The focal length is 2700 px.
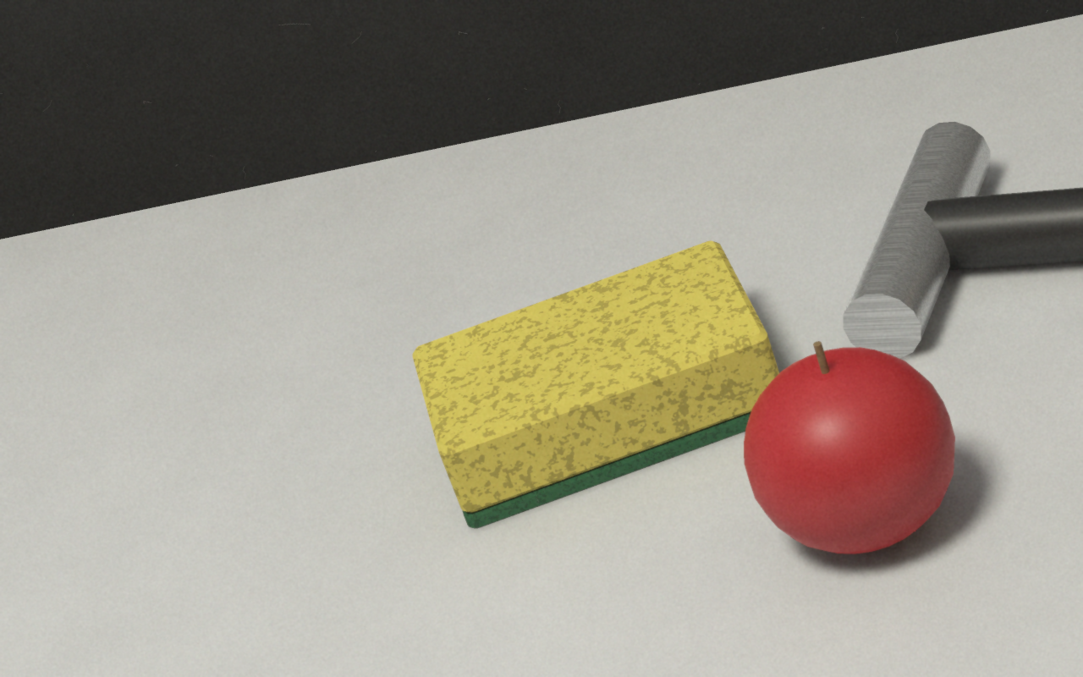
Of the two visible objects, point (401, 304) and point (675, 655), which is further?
point (401, 304)

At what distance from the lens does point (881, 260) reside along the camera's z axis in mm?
904

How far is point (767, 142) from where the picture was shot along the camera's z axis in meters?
1.055

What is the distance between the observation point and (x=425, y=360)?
0.927m

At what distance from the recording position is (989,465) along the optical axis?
0.835 meters

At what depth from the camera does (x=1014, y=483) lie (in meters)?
0.823

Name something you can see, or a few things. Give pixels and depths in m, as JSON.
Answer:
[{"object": "sponge", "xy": [595, 382], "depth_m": 0.881}]

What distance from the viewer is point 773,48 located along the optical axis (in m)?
1.295

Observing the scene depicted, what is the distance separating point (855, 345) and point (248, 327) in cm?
26.9

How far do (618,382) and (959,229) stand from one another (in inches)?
5.27

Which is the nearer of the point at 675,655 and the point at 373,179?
the point at 675,655

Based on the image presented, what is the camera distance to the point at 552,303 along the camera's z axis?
3.060 feet

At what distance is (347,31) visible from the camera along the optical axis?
132.2cm

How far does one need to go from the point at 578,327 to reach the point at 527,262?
123 mm

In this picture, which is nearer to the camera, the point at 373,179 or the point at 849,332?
the point at 849,332

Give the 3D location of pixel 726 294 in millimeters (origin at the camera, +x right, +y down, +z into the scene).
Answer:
(62, -15, 903)

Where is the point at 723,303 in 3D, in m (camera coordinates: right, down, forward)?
(0.061, -0.012, 0.898)

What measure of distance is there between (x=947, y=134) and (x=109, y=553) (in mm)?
332
